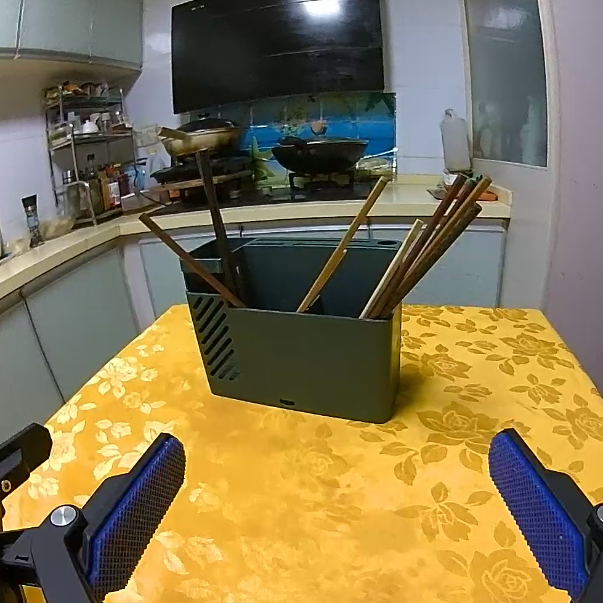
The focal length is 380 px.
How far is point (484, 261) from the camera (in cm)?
100.4
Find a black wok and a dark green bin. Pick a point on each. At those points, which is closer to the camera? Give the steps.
Black wok: at (317, 156), depth ≈ 107.5 cm
Dark green bin: at (327, 362), depth ≈ 34.9 cm
Comparison: 34.9 < 107.5
Closer: dark green bin
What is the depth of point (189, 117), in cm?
138.2
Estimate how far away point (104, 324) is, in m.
1.034
